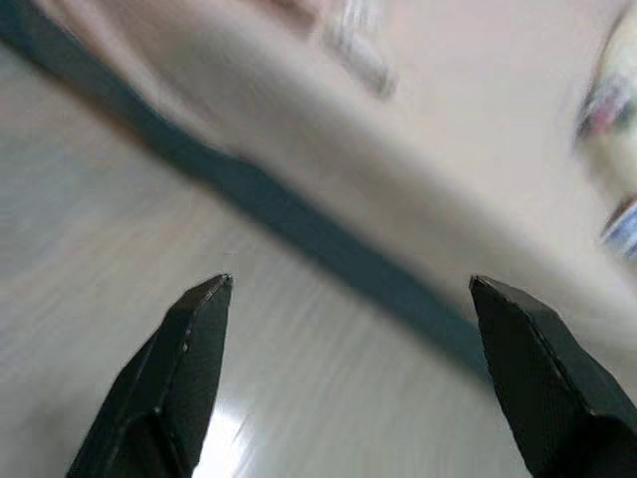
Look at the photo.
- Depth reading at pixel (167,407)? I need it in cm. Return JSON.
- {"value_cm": 6.8}
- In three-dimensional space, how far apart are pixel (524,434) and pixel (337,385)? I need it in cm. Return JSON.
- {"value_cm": 75.2}
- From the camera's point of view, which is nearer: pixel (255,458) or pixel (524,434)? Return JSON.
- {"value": "pixel (524,434)"}
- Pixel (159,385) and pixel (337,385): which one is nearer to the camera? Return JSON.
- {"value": "pixel (159,385)"}
